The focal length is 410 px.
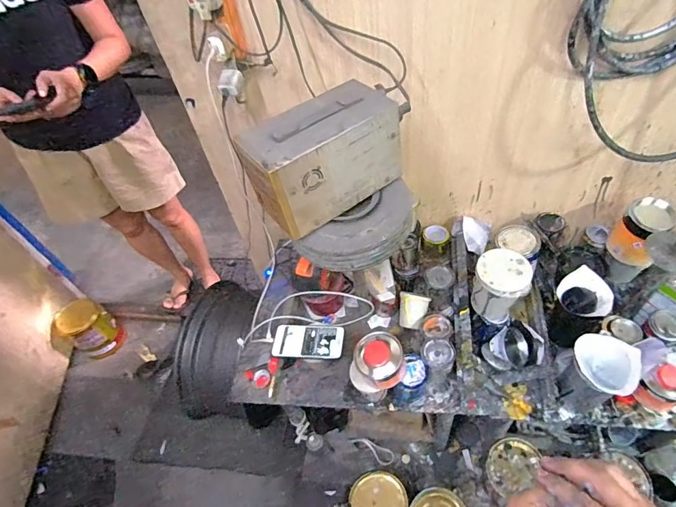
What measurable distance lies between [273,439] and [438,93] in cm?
115.1

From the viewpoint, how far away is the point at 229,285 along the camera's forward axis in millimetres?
1435

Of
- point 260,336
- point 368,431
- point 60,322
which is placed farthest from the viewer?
point 60,322

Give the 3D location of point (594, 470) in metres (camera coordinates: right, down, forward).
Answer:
(0.248, 0.209, 0.365)

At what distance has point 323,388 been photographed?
0.968m

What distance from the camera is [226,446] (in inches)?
55.37

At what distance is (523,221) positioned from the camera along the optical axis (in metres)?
0.961

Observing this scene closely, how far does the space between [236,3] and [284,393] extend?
826mm

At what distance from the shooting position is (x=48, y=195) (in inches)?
53.38

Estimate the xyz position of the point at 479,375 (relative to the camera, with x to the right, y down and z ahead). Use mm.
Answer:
(332, 284, 914)

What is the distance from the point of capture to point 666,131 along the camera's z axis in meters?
0.818

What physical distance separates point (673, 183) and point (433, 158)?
0.589 metres

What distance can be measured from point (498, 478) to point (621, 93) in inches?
40.17

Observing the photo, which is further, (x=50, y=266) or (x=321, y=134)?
(x=50, y=266)

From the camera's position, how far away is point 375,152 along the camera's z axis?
70.0 cm

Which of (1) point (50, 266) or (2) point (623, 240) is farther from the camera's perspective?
(1) point (50, 266)

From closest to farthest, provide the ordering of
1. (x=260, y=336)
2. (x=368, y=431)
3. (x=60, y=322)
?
(x=260, y=336)
(x=368, y=431)
(x=60, y=322)

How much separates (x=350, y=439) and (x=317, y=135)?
1083mm

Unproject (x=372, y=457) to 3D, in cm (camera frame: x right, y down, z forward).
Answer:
(12.1, 68.2, 135.0)

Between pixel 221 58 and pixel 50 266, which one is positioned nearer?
pixel 221 58

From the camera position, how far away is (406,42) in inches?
31.45

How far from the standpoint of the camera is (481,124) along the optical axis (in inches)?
35.06

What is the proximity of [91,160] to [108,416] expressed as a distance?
95.8 centimetres
